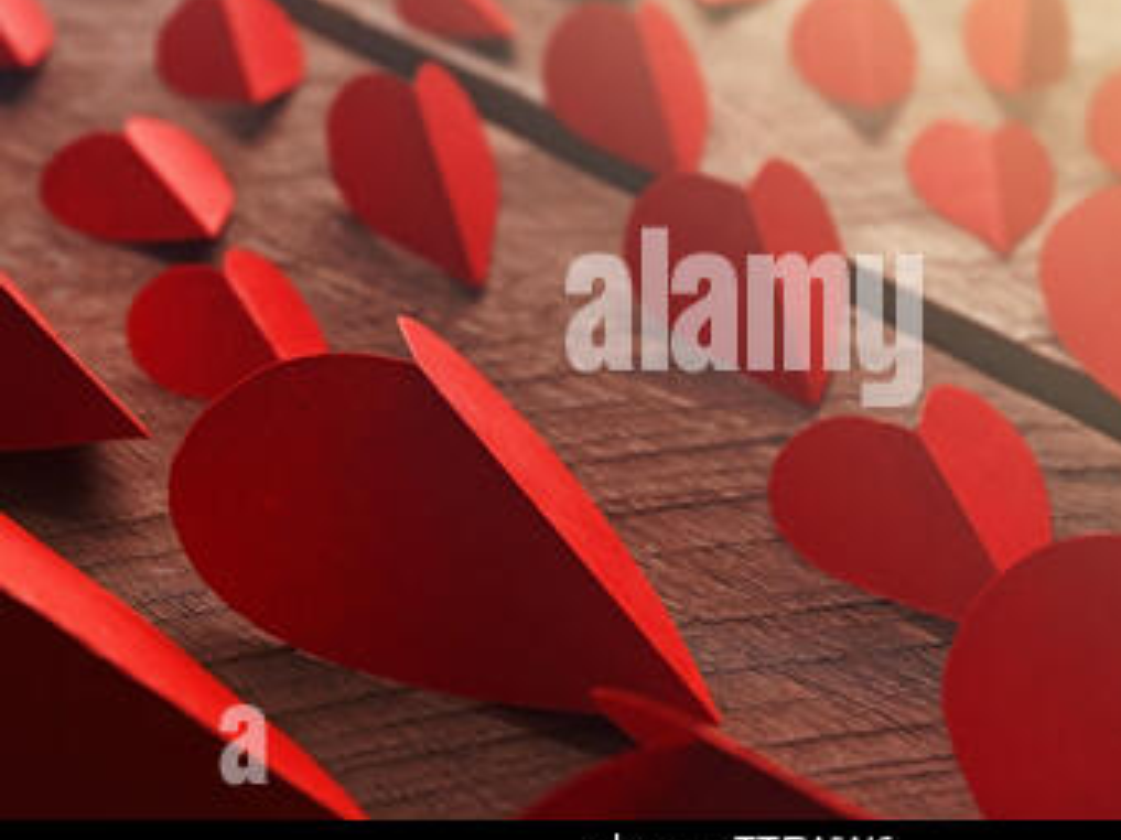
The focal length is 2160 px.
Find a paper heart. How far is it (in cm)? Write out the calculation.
Position in the image: (418, 534)
Edges: (193, 428), (709, 699)
Size in pixels = √((709 − 193)² + (699 − 428)²) = 583 px
Actual size ≈ 7.1 cm
Depth = focal length × actual size / size in pixels = 2160 × 7.1 / 583 = 26.3 cm
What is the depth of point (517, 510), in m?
0.26
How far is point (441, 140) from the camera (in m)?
0.34
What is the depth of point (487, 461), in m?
0.26
